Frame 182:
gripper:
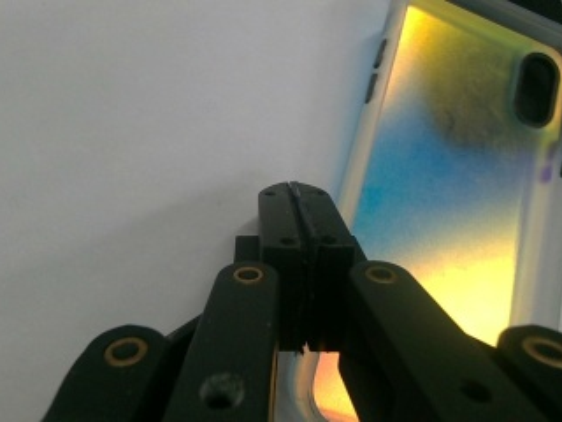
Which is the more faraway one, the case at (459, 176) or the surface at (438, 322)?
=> the case at (459, 176)
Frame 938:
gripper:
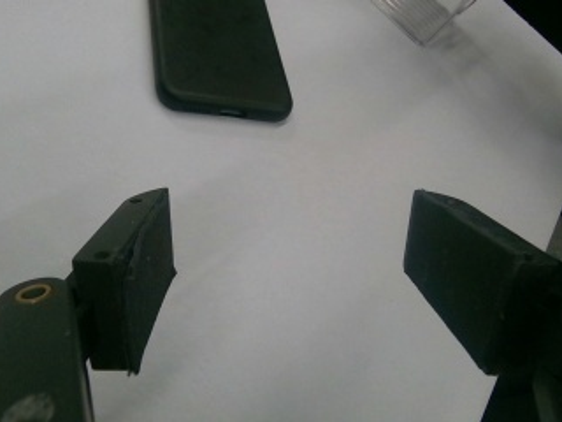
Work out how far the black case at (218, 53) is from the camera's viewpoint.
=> 0.212m
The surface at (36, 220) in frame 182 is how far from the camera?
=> 0.094m
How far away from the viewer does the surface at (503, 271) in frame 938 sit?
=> 0.077m
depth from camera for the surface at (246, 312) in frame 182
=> 0.063m
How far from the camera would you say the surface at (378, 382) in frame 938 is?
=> 0.178m
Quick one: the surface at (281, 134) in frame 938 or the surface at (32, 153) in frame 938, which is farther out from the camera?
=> the surface at (281, 134) in frame 938
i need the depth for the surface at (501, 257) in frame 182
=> 0.140m
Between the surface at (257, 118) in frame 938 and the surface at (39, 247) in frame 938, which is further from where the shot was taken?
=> the surface at (257, 118) in frame 938
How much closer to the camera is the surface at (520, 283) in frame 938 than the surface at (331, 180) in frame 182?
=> 0.051m
